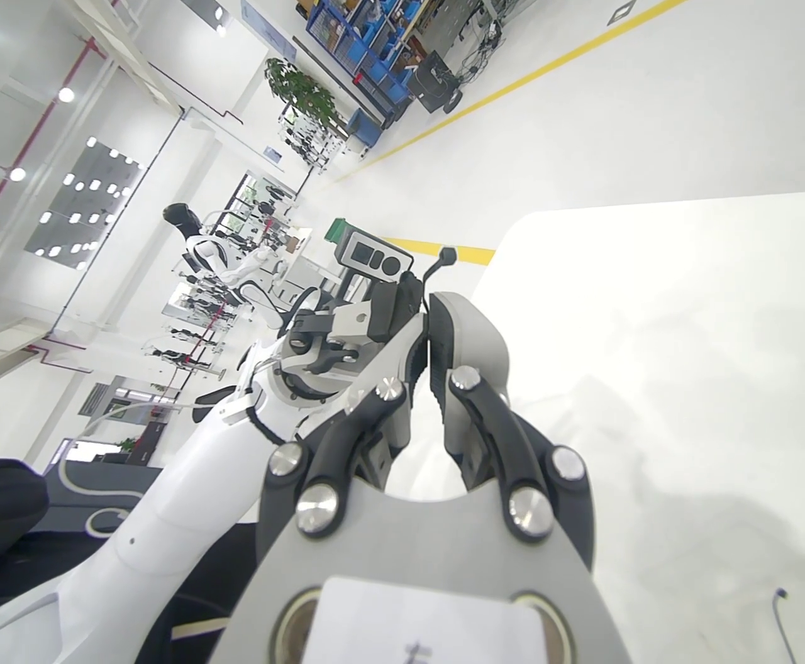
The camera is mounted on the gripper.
[request] If a printer prints this photo starting from its bottom edge, which of the green plant @ (289, 83) or the white label @ (365, 621) gets printed first?
[reply] the white label
[request] If the items were listed from top to bottom as they appear in the image, would the green plant @ (289, 83) come before the white label @ (365, 621)?
[reply] yes
